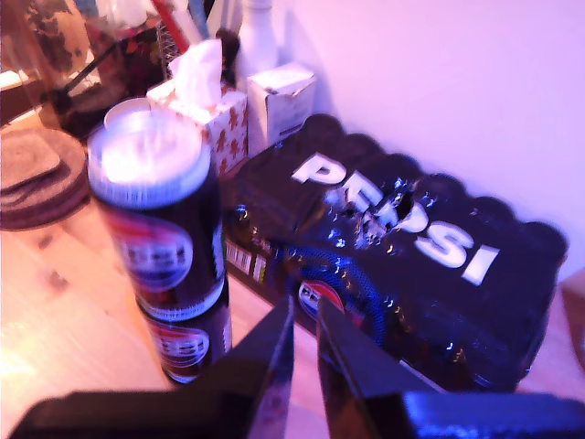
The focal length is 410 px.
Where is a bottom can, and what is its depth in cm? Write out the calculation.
Pixel: (189, 345)
Edge pixels: (154, 345), (230, 324)
Apparent span = √((230 - 154)² + (345 - 324)²) = 79 px
Actual span ≈ 5.8 cm
Depth = focal length · actual span / apparent span = 410 · 5.8 / 79 = 30.1 cm
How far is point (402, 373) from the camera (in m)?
0.085
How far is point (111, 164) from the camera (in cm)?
19.9
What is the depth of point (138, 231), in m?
0.209
